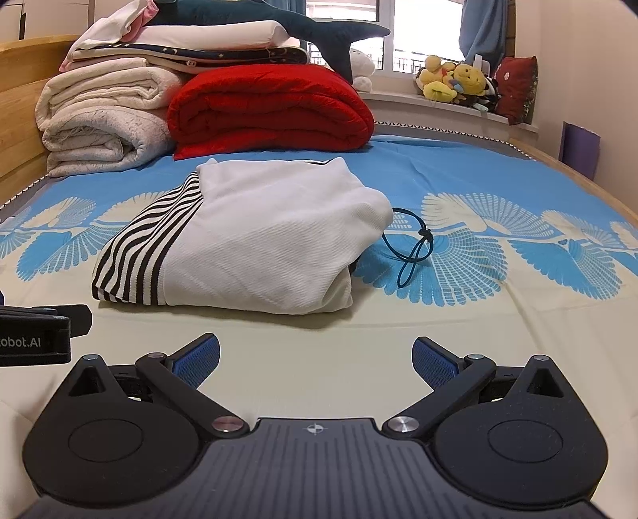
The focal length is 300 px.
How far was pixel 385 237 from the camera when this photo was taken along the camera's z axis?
1.339 feet

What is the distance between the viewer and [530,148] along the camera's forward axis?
3.492 feet

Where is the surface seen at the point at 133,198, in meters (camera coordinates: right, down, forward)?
(-0.394, -0.150, 0.547)

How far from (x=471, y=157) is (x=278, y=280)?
0.866 meters

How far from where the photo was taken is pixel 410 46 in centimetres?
160.1

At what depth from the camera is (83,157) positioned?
0.725m

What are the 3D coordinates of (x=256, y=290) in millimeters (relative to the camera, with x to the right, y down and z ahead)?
(-54, 20, 268)

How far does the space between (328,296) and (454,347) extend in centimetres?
13.0

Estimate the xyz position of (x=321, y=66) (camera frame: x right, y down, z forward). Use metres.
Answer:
(0.016, -0.633, 0.786)

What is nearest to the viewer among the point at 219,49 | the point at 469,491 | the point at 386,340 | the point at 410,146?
the point at 469,491

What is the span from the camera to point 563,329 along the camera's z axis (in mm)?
252

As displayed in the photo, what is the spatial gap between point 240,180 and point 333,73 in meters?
0.664

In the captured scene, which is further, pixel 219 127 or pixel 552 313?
pixel 219 127

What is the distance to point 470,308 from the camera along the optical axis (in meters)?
0.296

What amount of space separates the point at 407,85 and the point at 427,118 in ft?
2.593

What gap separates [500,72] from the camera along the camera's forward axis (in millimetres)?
1117

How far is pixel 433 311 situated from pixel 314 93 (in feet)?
2.097

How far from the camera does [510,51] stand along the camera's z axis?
1.245 m

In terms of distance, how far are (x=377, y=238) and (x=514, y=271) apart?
0.219 meters

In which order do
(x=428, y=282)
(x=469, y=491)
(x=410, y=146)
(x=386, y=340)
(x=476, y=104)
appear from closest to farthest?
(x=469, y=491)
(x=386, y=340)
(x=428, y=282)
(x=410, y=146)
(x=476, y=104)

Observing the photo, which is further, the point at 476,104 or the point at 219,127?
the point at 476,104

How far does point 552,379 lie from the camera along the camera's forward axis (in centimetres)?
6.4
